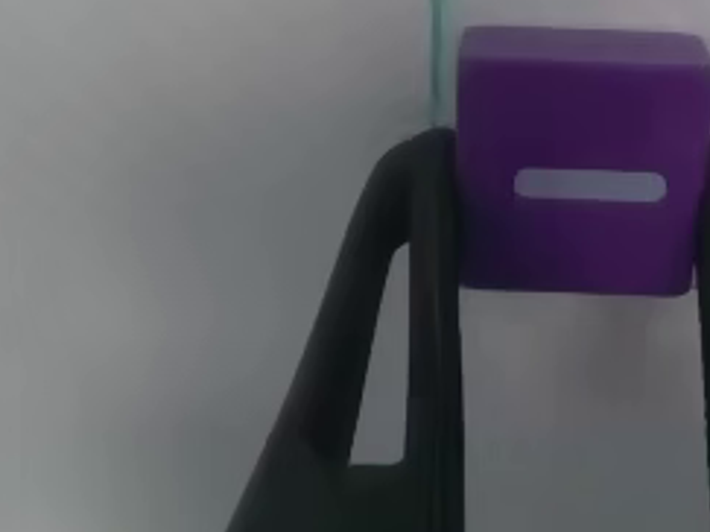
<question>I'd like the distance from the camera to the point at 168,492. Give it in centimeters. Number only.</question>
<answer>16.2</answer>
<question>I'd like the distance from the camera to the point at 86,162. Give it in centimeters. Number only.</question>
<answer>13.5</answer>
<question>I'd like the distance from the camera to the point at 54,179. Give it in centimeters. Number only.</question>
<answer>13.7</answer>
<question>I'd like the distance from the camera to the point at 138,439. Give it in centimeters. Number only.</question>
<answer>15.8</answer>
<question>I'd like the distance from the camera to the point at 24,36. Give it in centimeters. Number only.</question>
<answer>12.7</answer>
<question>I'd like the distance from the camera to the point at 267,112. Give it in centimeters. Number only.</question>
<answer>12.8</answer>
